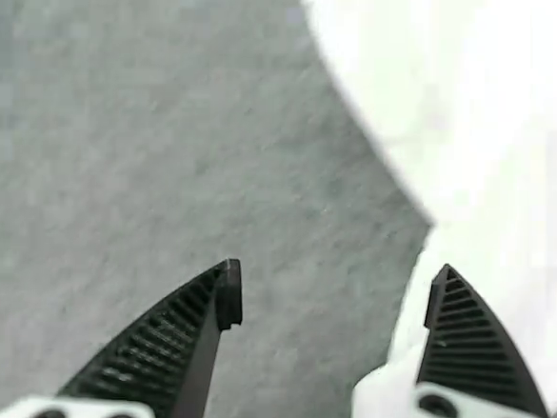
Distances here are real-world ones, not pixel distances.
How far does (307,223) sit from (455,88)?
0.098 metres

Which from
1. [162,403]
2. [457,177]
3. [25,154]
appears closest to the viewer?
[162,403]

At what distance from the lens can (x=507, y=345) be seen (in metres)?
0.093

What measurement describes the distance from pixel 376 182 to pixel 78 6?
0.162m

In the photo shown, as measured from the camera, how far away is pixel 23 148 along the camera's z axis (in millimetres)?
197

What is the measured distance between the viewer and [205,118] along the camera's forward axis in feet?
0.670

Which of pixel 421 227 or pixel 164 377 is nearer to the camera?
pixel 164 377

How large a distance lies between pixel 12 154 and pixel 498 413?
0.210m

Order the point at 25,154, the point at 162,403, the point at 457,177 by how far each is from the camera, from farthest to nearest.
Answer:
the point at 457,177, the point at 25,154, the point at 162,403

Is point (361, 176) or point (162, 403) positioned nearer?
point (162, 403)

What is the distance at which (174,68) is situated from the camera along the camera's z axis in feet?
0.658

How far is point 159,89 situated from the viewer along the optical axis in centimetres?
20.1

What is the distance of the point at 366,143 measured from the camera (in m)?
0.214

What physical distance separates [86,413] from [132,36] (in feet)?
0.568

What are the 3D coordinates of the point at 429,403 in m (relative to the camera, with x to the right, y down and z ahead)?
(0.026, 0.033, 0.077)

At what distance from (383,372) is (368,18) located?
175mm

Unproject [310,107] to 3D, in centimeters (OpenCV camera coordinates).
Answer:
(1.6, -4.9, 20.9)

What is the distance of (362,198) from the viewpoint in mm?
217

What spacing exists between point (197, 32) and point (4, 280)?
0.486 feet

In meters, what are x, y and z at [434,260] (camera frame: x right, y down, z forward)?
(0.079, 0.026, 0.224)

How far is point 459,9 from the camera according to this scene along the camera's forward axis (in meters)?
0.212

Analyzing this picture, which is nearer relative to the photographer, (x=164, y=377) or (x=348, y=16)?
(x=164, y=377)

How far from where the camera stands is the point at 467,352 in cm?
9.1
